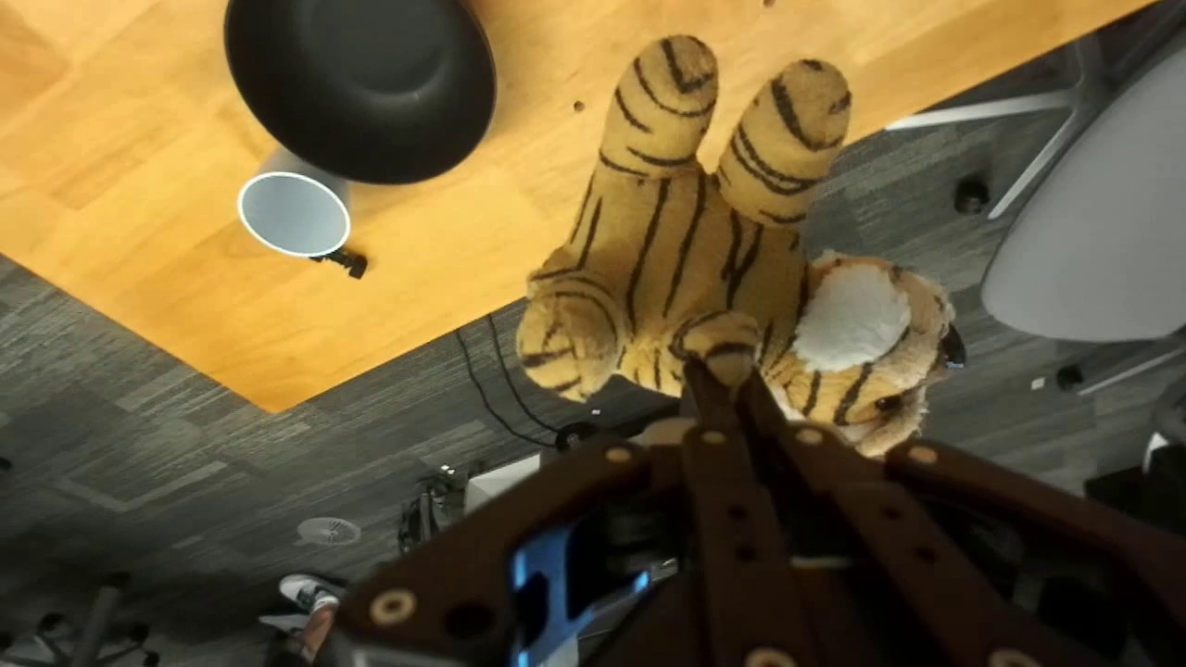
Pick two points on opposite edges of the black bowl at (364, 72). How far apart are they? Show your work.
Physical span ≈ 16.8 cm
Edges: (240, 91), (495, 91)
Span in the image = 495 - 240 = 255 px
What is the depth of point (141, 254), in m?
0.632
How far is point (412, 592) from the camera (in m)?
0.087
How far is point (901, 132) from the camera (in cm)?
141.9
